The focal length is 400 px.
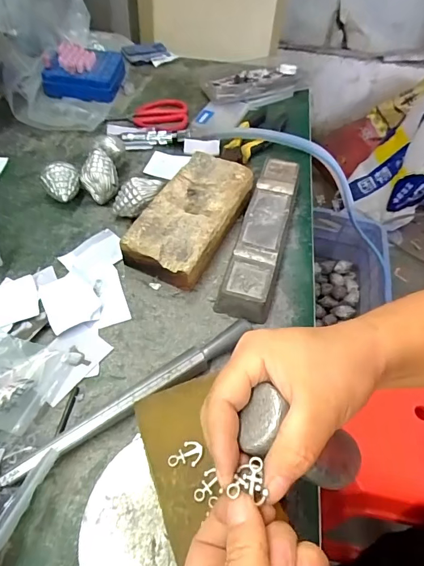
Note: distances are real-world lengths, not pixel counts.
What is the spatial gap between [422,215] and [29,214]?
1441 millimetres

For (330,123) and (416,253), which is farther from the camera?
(330,123)

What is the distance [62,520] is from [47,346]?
151mm

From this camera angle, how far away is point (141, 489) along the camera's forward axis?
285 mm

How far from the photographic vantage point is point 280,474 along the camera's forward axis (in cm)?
19.6

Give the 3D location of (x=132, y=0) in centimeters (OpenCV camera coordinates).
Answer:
(-27.3, -96.5, 135.4)

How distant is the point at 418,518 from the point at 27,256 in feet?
2.16

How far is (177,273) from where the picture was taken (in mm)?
414

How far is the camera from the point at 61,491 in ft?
1.02

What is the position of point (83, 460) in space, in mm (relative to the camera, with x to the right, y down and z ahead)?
(-106, 145, 325)

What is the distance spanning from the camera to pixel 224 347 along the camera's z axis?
14.91 inches

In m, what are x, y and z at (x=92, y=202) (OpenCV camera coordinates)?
(-0.157, -0.106, 0.519)

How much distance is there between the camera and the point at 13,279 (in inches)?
17.20

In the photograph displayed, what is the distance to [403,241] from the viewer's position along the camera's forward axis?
1.46 metres

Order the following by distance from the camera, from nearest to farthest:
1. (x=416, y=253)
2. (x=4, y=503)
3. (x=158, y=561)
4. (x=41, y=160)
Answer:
(x=158, y=561) < (x=4, y=503) < (x=41, y=160) < (x=416, y=253)

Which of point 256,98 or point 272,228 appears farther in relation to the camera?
point 256,98

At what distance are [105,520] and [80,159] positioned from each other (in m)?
0.48

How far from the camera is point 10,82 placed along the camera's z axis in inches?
25.83

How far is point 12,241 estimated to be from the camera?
0.48 metres

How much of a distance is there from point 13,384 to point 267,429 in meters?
0.26

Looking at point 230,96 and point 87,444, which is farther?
point 230,96

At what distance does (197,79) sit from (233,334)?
1.773 ft

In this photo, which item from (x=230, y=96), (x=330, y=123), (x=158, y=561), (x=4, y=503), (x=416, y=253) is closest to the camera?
(x=158, y=561)
